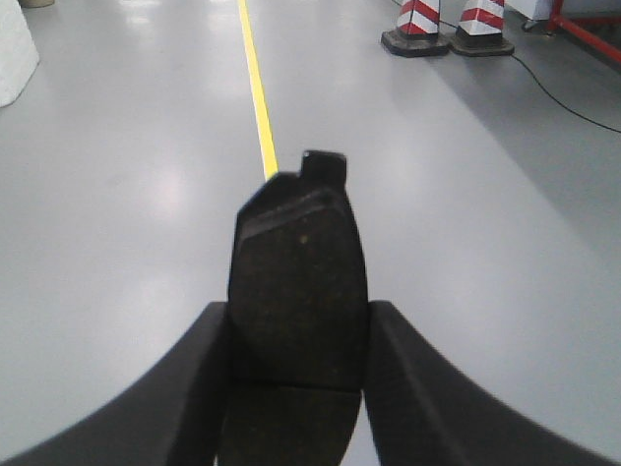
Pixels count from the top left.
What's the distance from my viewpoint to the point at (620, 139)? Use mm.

2201 mm

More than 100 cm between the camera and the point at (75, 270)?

yes

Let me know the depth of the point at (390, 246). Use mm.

1630 mm

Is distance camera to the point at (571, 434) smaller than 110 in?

yes

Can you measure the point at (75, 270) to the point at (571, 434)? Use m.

1.423 m

